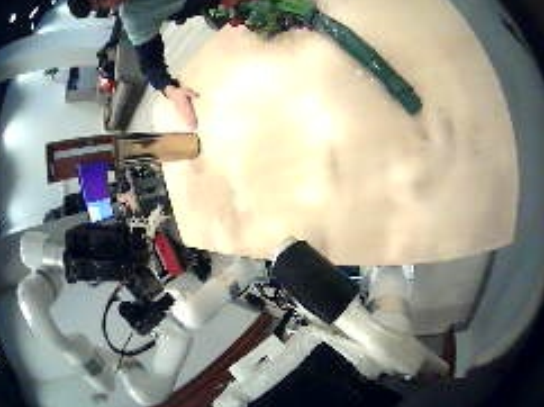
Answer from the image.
sensor-to-pixel (396, 250) distance ... 323 mm
sensor-to-pixel (378, 106) distance ... 267 mm
sensor-to-pixel (205, 75) distance ... 450 mm
sensor-to-pixel (284, 122) distance ... 376 mm
sensor-to-pixel (232, 322) distance ... 1669 mm
sensor-to-pixel (228, 257) distance ... 1821 mm
distance pixel (228, 257) to pixel (396, 250) ... 1748 mm
pixel (248, 122) camera depth ... 425 mm
